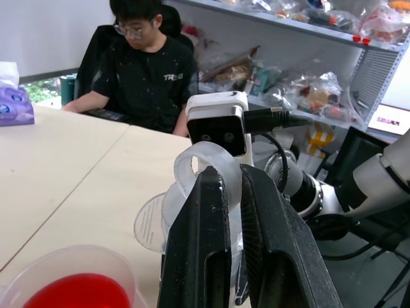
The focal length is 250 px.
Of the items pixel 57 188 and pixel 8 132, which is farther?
pixel 8 132

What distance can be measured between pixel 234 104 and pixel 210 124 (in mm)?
21

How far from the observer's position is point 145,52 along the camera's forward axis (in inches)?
40.38

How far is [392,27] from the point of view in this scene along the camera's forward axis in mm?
1235

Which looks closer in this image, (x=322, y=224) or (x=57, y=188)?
(x=322, y=224)

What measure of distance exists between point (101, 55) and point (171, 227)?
3.789 feet

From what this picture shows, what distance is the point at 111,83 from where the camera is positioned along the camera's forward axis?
1035mm

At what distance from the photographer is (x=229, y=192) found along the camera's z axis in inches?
3.73

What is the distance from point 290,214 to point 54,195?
0.417m

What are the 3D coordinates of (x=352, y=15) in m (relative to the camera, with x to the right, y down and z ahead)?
(0.738, -0.707, 1.257)

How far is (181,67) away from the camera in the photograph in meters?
1.054

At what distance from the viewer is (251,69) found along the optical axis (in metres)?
1.484

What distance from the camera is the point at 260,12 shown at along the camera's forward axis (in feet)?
4.183

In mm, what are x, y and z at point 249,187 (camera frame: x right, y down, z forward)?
(14, 10, 81)

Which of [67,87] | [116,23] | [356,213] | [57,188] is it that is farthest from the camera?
[67,87]

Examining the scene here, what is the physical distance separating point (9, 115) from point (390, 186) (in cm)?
67.1

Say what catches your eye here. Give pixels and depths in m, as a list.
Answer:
- black shirt (140, 71): 1.031 m

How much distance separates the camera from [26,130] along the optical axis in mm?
535
